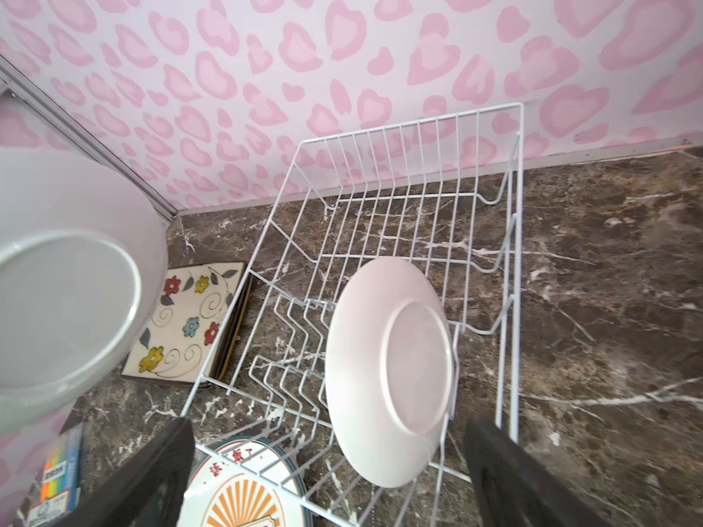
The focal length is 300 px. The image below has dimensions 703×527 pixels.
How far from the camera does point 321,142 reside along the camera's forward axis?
1.775 ft

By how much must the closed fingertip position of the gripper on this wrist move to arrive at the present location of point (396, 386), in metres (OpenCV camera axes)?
(0.047, 0.047, 0.160)

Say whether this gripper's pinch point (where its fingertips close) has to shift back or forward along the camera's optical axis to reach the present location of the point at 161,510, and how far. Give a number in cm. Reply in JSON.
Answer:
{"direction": "back", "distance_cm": 1.7}

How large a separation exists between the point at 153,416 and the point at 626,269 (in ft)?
2.310

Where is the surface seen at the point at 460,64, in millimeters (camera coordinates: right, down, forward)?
(142, -246, 403)

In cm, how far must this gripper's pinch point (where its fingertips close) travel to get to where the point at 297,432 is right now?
34.4

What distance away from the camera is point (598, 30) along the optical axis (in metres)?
0.356

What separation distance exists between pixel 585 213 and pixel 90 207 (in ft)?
1.733

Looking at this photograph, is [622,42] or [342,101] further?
[342,101]

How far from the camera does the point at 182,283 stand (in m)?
0.564

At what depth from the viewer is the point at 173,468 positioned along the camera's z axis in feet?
0.263

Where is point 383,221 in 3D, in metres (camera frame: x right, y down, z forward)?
(0.054, -0.068, 0.518)

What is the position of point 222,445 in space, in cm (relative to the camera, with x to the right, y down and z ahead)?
(-17.5, 22.9, 38.2)

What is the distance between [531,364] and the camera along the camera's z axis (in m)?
0.346

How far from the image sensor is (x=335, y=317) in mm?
243

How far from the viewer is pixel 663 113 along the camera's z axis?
417mm

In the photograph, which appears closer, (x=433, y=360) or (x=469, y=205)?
(x=433, y=360)

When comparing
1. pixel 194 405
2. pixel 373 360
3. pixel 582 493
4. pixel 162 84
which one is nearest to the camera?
pixel 373 360

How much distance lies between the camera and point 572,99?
1.374 ft

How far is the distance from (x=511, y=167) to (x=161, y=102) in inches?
24.46

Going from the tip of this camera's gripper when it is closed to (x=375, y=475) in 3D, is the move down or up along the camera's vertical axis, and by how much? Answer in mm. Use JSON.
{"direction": "down", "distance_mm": 111}

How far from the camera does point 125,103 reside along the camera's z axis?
1.763ft

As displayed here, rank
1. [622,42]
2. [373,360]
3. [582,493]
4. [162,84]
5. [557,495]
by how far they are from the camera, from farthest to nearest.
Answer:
1. [162,84]
2. [622,42]
3. [582,493]
4. [373,360]
5. [557,495]

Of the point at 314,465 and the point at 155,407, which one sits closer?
the point at 314,465

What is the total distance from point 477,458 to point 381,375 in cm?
16.1

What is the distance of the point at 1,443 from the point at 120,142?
0.605m

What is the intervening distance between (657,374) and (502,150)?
330 millimetres
